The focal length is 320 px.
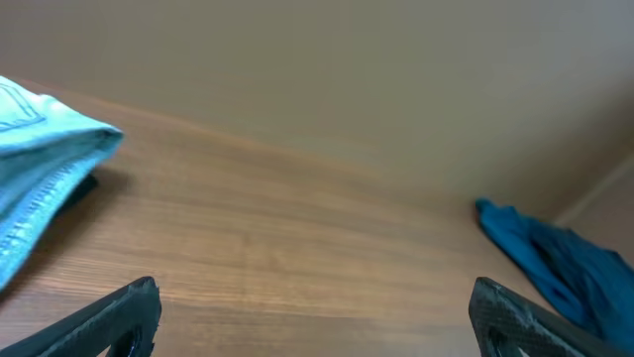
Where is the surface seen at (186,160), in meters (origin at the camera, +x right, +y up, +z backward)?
(-0.194, 0.029, -0.474)

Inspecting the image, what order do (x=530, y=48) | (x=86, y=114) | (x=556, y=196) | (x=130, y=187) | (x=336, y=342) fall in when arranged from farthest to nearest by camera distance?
(x=556, y=196) > (x=530, y=48) > (x=86, y=114) > (x=130, y=187) > (x=336, y=342)

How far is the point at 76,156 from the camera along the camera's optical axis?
0.305m

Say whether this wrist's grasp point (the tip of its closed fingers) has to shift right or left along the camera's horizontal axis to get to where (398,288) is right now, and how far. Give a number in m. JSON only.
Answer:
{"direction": "right", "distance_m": 0.105}

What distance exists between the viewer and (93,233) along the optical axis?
0.990 ft

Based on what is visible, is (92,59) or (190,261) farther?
(92,59)

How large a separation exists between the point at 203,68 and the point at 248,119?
114mm

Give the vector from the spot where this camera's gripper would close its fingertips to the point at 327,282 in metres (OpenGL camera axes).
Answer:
(0.012, -0.085, -0.276)

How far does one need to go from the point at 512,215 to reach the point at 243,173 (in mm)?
635

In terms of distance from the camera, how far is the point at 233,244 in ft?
1.193

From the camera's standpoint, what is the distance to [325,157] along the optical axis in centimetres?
67.6

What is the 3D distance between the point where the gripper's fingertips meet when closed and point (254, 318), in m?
0.227

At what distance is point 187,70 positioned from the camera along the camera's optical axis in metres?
0.527

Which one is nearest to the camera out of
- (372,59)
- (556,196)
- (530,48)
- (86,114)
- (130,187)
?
(130,187)

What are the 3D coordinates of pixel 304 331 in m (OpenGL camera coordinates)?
(-0.013, -0.144, -0.303)

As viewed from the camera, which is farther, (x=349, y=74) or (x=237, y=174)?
(x=349, y=74)

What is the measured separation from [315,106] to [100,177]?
36.9cm

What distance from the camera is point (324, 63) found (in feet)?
1.861

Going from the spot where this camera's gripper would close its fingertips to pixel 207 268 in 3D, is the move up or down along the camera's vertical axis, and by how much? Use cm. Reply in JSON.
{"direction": "down", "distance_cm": 5.5}

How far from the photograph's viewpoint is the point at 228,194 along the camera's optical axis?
1.441ft

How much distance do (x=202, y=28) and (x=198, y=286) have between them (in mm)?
396

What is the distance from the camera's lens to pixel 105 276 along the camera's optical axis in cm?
27.1

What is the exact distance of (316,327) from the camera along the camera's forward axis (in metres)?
0.312

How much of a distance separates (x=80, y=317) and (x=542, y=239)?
2.597ft

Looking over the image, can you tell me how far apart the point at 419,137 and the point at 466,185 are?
219mm

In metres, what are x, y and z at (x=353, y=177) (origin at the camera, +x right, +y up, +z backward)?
(0.072, 0.005, -0.663)
